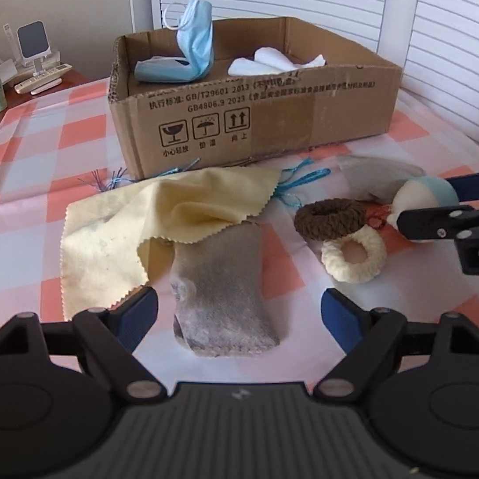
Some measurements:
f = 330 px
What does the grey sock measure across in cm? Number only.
4.8
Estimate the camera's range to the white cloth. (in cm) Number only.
37.5
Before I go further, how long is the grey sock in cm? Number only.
6.8
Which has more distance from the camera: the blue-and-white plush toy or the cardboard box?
cardboard box
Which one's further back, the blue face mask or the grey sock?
blue face mask
